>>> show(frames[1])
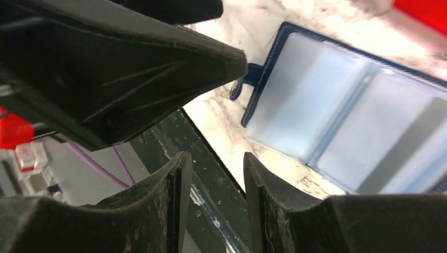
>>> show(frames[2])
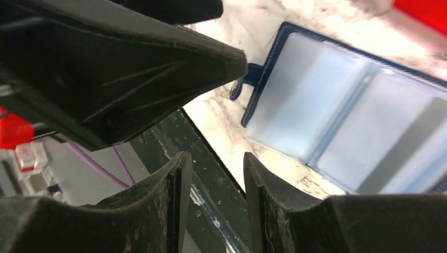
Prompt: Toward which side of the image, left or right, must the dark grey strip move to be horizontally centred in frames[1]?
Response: Left

